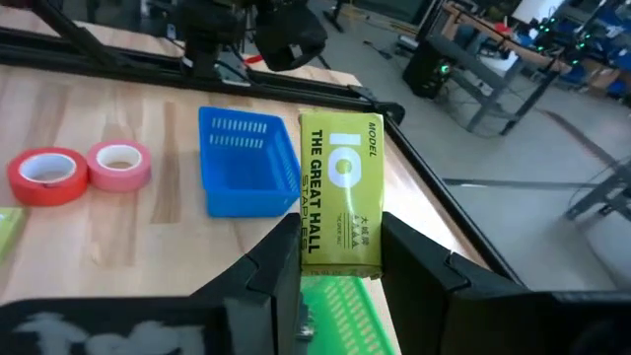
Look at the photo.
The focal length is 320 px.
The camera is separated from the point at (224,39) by 50.6 cm.
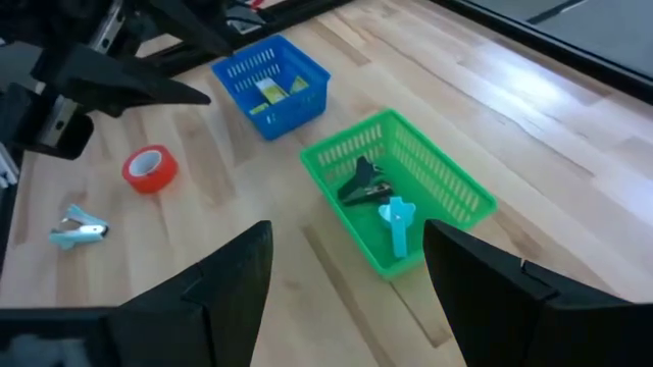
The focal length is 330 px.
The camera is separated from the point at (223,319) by 6.5 cm.
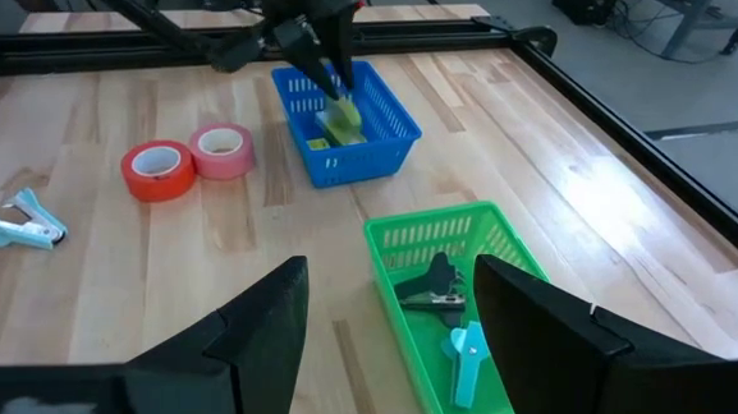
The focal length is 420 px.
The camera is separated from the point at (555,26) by 313.9 cm.
